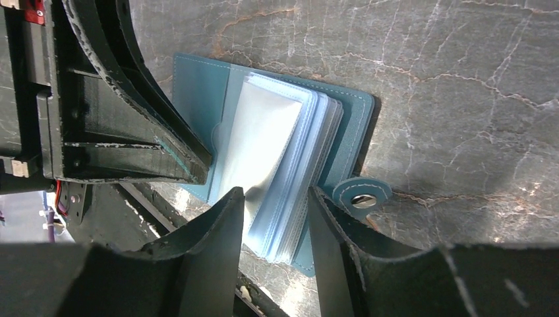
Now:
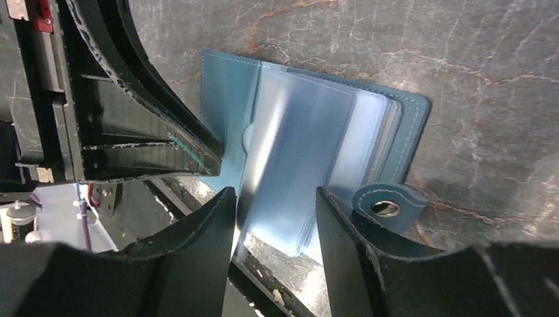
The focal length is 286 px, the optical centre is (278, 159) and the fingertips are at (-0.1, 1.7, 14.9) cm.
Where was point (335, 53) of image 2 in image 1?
[291, 57]
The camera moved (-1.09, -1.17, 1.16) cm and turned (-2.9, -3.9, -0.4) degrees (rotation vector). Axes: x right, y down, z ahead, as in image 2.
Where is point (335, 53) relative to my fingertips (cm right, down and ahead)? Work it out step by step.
Match in image 1: (291, 57)
Lens distortion: small
Without the rotation = (291, 57) rotated by (2.9, 3.9, 0.4) degrees = (312, 40)
Shift in x = 312 − 335 = -23 px
Pixels from centre = 312 − 278 = 34 px
Depth = (focal length × move right − pixels from centre × move ahead) ÷ shift = (286 × (-1.09) − 34 × 1.16) ÷ (-23) = (-311.74 − 39.44) ÷ (-23) = -351.18 ÷ (-23) = 15.3 cm
Right of the camera = (x − centre x) × depth ÷ focal length = (335 − 278) × 15.3 ÷ 286 = 3.0 cm
Down from the camera = (y − centre y) × depth ÷ focal length = (53 − 159) × 15.3 ÷ 286 = -5.7 cm
From the fingertips = (right, down, depth) − fingertips = (3.0, -5.7, 15.3) − (-0.1, 1.7, 14.9) = (3.1, -7.4, 0.4) cm
If I closed now, would that point be between the fingertips? no
